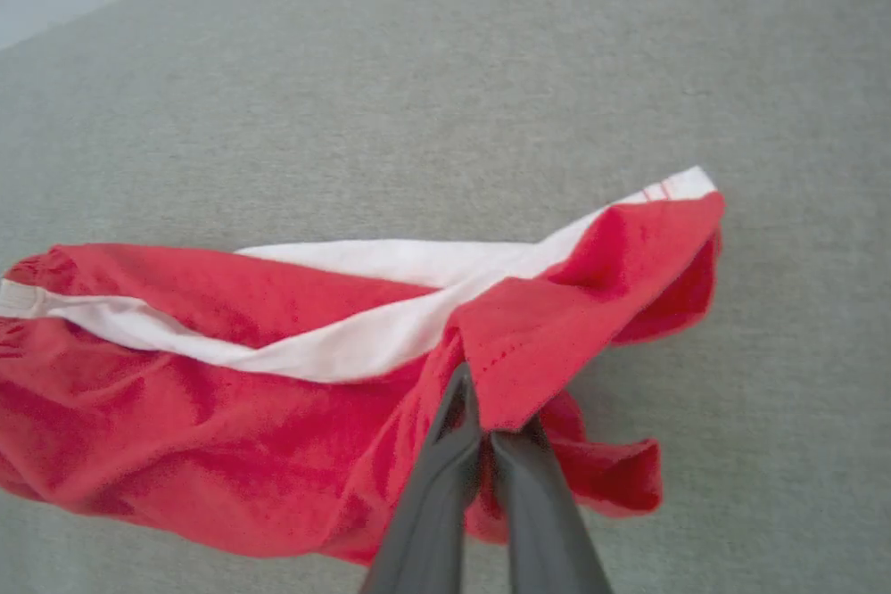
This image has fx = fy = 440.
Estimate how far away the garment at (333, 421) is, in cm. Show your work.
Real size ~ 13.1 cm
Edges: (312, 244), (350, 560)
Apparent size = sqrt((350 - 312)**2 + (560 - 244)**2) = 318 px
Distance from the camera = focal length * real size / apparent size = 440 * 13.1 / 318 = 18.1 cm
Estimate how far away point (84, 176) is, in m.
0.258
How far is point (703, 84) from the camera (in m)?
0.169
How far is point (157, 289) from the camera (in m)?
0.204
